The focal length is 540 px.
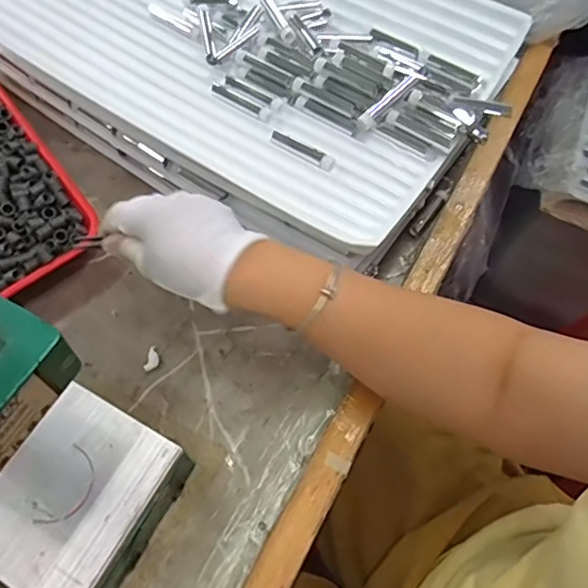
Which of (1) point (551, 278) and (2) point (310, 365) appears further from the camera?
(1) point (551, 278)

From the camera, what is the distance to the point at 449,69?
0.514 metres

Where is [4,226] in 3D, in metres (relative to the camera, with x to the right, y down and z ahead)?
(-0.263, -0.062, 0.493)

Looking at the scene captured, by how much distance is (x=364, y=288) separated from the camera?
379 mm

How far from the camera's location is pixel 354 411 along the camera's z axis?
0.440m

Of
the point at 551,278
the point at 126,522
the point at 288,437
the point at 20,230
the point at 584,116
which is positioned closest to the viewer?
the point at 126,522

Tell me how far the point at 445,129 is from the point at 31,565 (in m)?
0.453

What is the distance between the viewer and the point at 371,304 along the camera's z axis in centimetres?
37.3

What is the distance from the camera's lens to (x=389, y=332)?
0.369 meters

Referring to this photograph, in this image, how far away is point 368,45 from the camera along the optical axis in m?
0.528

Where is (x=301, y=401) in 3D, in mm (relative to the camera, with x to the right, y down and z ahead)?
(7, 90, 466)

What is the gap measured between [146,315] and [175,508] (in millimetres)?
166

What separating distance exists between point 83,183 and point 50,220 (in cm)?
8.3

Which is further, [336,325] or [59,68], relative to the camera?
[59,68]

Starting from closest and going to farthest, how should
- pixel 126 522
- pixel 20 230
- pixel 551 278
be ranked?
pixel 126 522 < pixel 20 230 < pixel 551 278

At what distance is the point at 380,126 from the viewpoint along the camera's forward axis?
1.576 ft

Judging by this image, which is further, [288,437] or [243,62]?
[243,62]

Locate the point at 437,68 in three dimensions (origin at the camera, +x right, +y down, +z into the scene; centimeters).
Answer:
(14.0, -21.9, 51.1)

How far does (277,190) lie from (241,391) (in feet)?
0.566

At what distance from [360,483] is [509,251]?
0.615 m

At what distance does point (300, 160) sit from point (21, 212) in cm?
26.4

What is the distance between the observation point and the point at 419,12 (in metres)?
0.533

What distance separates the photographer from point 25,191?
50.5cm
